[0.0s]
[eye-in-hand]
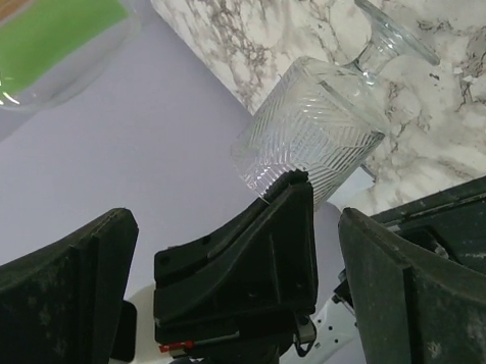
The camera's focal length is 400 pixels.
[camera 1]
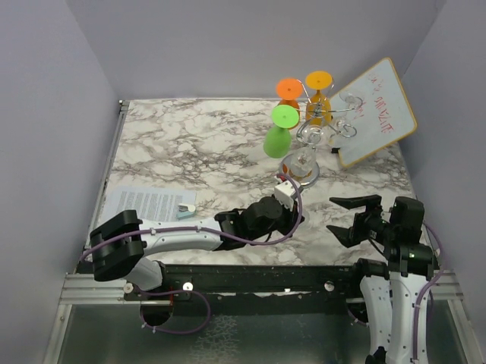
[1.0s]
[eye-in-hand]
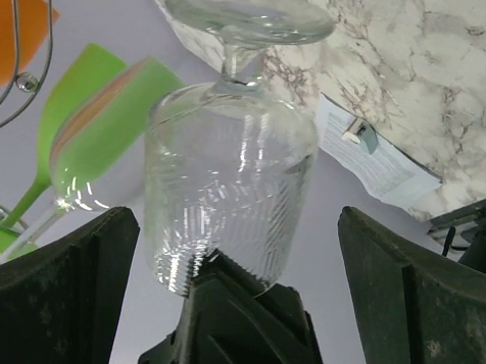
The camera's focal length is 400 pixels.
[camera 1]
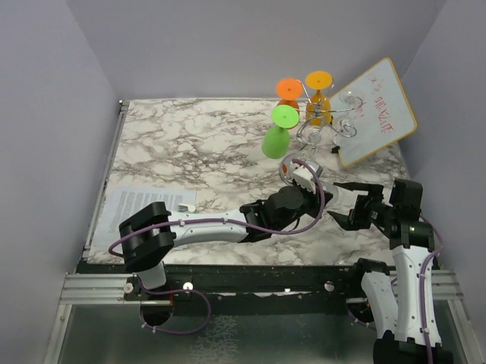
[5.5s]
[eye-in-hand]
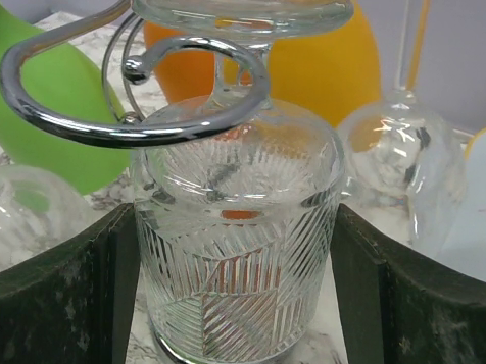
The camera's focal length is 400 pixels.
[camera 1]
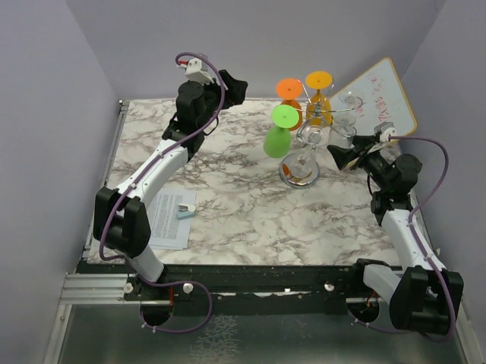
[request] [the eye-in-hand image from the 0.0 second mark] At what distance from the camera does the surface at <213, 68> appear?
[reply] 91.9 centimeters
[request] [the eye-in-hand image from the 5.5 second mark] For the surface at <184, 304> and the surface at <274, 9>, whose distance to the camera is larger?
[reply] The surface at <184, 304>
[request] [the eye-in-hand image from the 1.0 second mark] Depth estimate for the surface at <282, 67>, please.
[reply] 62.1 centimeters
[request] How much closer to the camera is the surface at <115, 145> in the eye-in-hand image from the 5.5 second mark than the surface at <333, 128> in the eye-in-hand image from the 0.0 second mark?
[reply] 13.8 centimeters
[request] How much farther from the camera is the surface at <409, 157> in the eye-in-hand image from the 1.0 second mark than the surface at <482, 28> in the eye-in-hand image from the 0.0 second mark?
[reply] 31.7 centimeters
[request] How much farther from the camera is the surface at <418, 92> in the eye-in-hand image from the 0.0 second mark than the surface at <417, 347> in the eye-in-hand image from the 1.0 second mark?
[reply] 26.5 centimeters
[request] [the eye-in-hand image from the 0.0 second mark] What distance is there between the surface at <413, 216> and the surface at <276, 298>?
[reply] 37.8 centimeters
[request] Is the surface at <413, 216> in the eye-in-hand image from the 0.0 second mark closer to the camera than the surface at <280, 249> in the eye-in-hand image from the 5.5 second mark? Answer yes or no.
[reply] No
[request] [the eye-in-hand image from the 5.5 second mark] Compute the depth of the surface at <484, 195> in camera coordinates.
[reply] 39.5 centimeters
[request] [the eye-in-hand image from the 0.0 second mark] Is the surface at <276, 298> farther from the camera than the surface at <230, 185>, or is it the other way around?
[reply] The surface at <230, 185>
